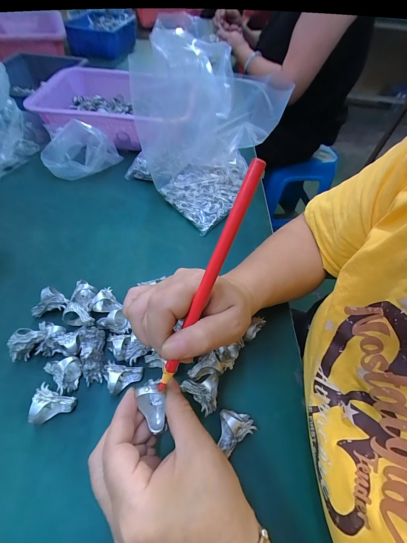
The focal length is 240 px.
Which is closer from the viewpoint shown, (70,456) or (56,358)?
(70,456)

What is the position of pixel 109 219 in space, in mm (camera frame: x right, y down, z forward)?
(-159, -87, 408)

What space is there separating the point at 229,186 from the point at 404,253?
296mm

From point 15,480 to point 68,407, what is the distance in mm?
61

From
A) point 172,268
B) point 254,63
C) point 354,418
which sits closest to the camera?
point 354,418

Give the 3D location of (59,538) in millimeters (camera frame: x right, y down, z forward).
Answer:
(-112, 207, 187)

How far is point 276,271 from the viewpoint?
262 mm

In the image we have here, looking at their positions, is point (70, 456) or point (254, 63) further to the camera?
point (254, 63)

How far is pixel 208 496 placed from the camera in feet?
0.470

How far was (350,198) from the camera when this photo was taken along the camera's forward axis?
0.803 ft

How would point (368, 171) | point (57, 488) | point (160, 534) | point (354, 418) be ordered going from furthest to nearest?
point (368, 171)
point (57, 488)
point (354, 418)
point (160, 534)

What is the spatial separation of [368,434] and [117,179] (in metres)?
0.498

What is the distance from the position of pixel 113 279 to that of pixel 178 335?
206 millimetres

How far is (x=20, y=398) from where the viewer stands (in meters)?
0.242

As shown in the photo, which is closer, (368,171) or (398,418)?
(398,418)

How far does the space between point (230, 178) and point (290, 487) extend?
0.412 m

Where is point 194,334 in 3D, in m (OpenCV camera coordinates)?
(-0.006, 0.041, 0.159)

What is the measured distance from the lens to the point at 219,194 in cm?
40.5

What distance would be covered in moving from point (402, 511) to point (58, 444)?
25.7 centimetres

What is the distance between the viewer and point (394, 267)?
17.5 centimetres

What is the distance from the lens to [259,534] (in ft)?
0.494

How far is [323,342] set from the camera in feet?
0.737

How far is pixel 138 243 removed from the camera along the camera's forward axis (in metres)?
0.377
